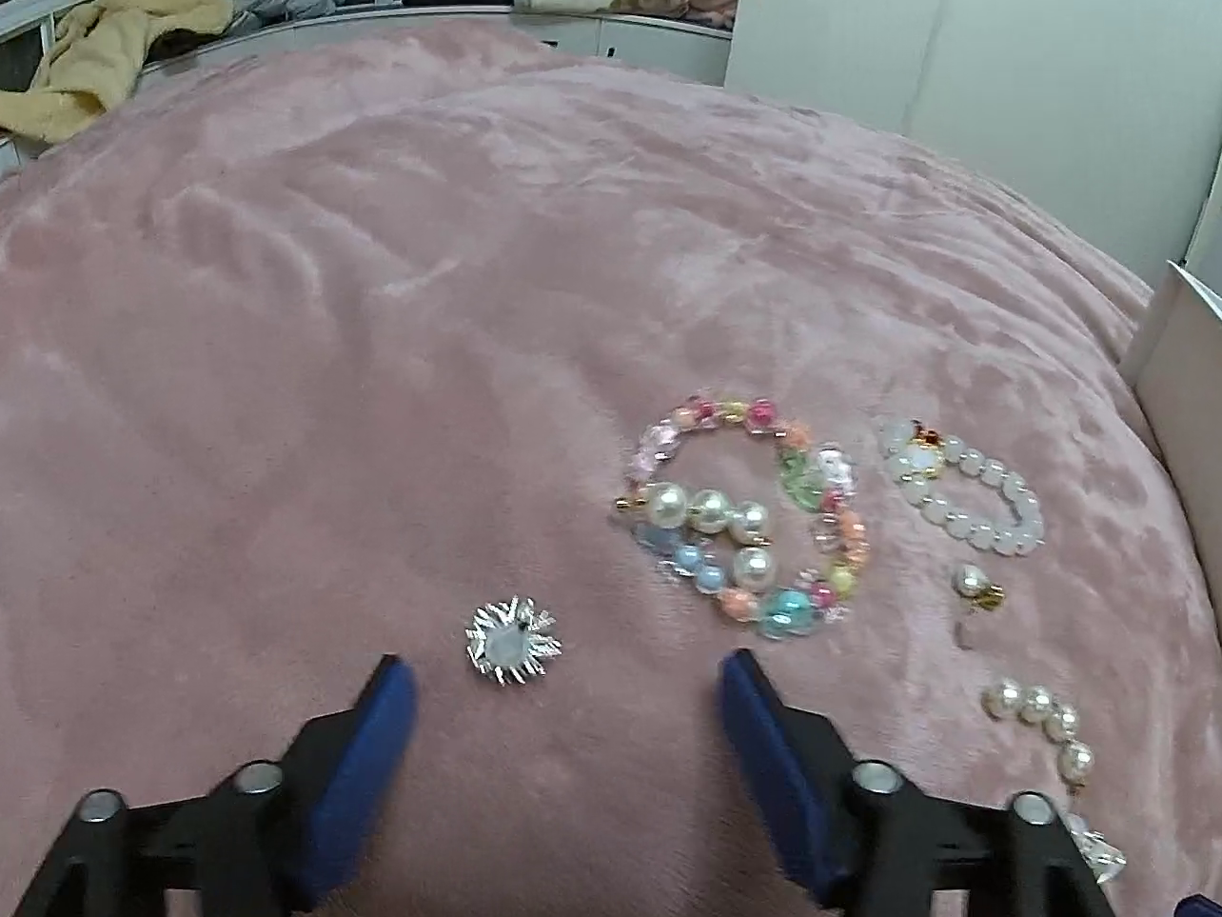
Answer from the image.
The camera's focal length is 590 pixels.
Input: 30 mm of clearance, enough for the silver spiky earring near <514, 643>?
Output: Yep
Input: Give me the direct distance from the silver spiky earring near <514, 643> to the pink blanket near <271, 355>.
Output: 121 mm
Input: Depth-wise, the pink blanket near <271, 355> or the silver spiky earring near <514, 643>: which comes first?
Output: The silver spiky earring
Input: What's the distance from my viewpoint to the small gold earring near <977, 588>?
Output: 148 mm
